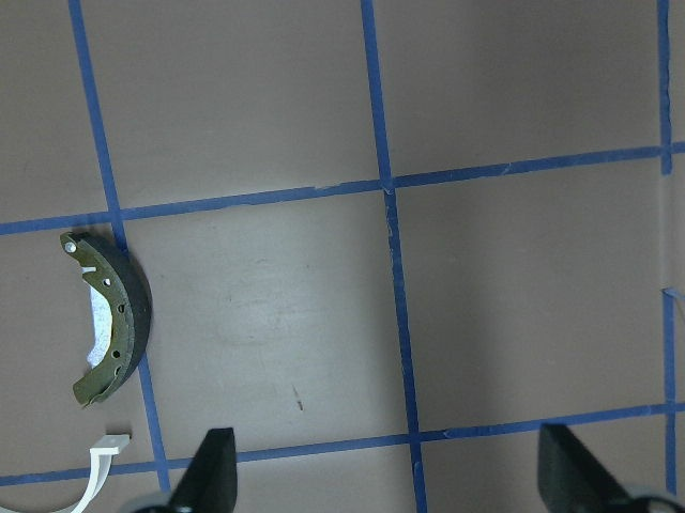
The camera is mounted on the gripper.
pixel (318, 158) distance from lens (inches): 16.9
brake shoe (x, y): (118, 321)
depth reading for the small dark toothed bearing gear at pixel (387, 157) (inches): not visible
